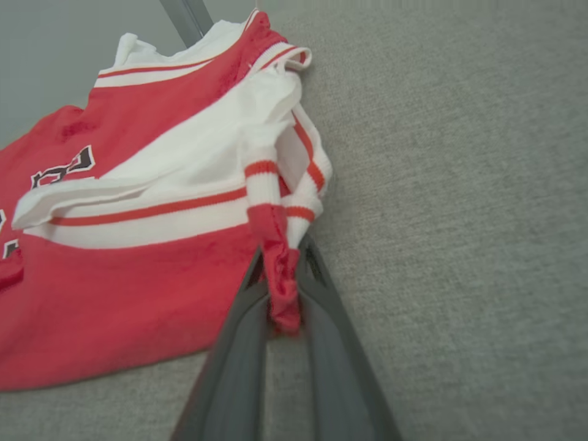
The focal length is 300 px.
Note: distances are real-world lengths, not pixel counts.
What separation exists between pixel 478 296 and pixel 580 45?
0.429 feet

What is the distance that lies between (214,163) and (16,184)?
0.203m

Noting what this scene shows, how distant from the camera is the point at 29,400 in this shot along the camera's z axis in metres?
0.111

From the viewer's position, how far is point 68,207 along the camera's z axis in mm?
120

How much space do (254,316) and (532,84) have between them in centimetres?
14.5

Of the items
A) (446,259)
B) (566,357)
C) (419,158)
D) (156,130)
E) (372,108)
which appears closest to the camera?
(566,357)

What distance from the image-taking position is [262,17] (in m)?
0.203

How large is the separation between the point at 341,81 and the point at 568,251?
12.5 centimetres

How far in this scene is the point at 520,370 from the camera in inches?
3.09

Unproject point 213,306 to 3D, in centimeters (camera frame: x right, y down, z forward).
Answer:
(-2.7, 2.9, 9.9)

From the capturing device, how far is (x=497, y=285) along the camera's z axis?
0.090 m

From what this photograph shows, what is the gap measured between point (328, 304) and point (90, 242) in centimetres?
9.9

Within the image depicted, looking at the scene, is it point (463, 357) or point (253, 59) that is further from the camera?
point (253, 59)

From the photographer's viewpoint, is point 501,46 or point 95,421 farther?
point 501,46

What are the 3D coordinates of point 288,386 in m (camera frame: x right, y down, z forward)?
(-0.002, 0.049, 0.090)

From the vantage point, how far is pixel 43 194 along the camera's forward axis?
0.384ft

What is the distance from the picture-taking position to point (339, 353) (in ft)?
0.205

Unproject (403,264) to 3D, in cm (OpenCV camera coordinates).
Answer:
(3.5, 1.4, 10.0)

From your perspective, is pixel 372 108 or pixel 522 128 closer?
pixel 522 128

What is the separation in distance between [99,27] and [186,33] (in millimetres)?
169

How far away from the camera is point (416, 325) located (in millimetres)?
90

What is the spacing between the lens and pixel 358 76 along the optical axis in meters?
0.163

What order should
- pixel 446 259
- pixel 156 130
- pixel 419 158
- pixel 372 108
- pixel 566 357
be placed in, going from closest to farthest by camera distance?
1. pixel 566 357
2. pixel 446 259
3. pixel 419 158
4. pixel 372 108
5. pixel 156 130
